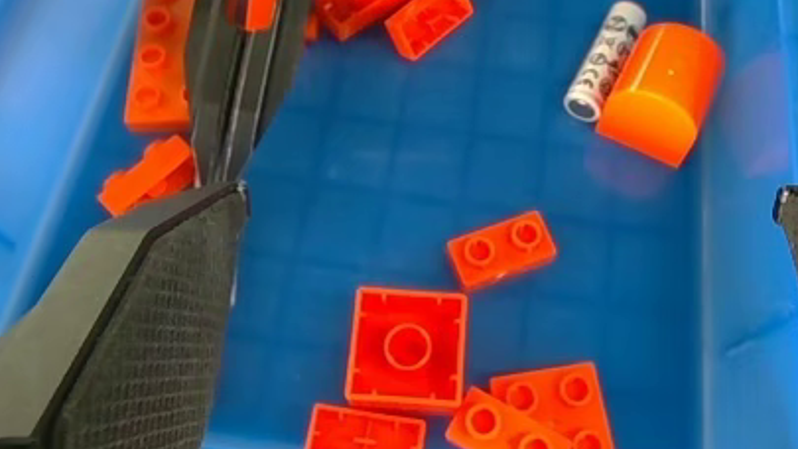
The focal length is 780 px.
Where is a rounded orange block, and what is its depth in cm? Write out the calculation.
Location: (666, 83)
Opposite edges: (637, 151), (693, 29)
Size in pixels = sqrt((693 - 637)**2 + (151 - 29)**2) = 134 px
Actual size ~ 4.2 cm
Depth = focal length * actual size / size in pixels = 780 * 4.2 / 134 = 24.4 cm
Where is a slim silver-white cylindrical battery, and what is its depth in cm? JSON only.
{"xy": [627, 18], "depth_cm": 26.6}
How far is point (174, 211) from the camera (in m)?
0.08
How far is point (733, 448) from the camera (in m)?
0.20
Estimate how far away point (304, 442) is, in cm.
21.3
